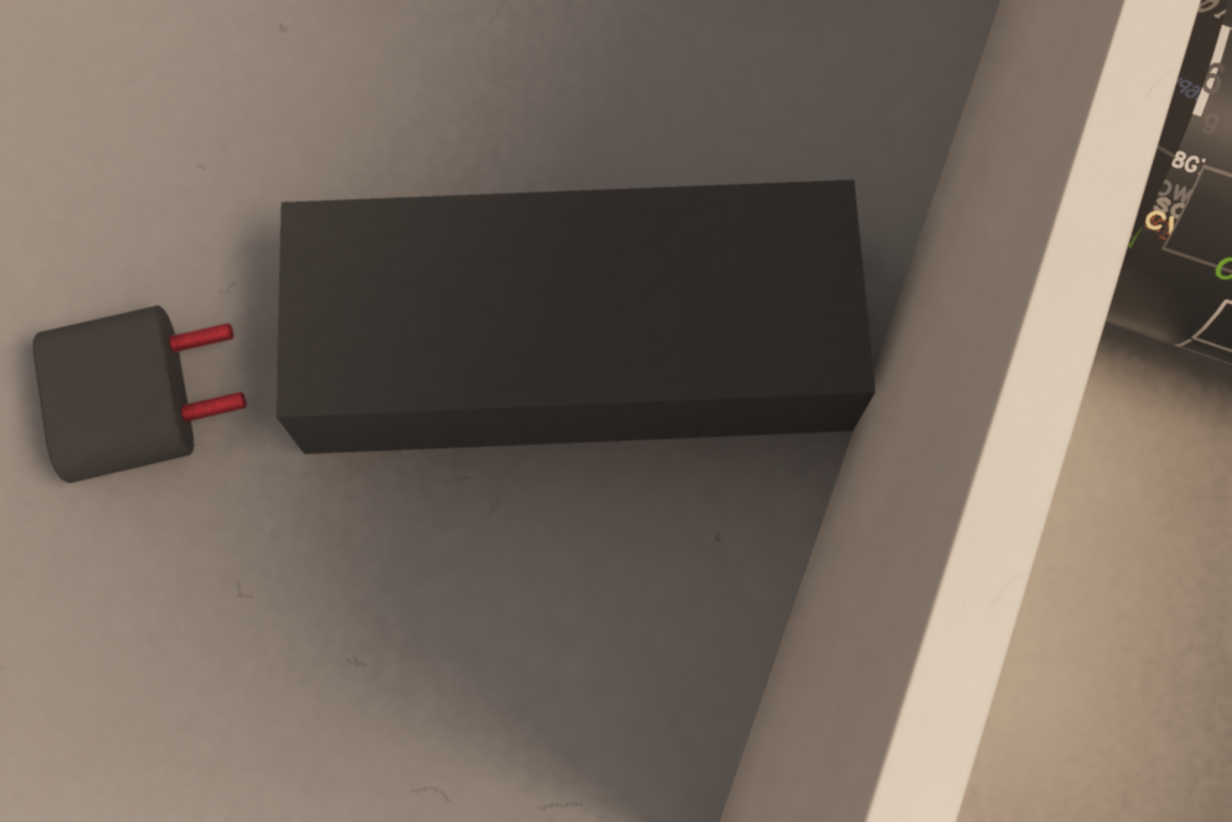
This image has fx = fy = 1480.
Q1. Estimate the camera's range to point (673, 341).
A1. 353 mm

Q2. How far is point (84, 458) from the block located at (572, 317)?
A2. 125 mm

Q3. Point (673, 341) from the plug located at (120, 393), distance?
A3. 137 mm

Q4. Distance of the block located at (572, 317) from the lens?
A4. 355 mm

Q5. Depth to point (799, 221), please.
A5. 362 mm

Q6. Between point (64, 526) and point (27, 707), what's the distance?
A6. 45 mm

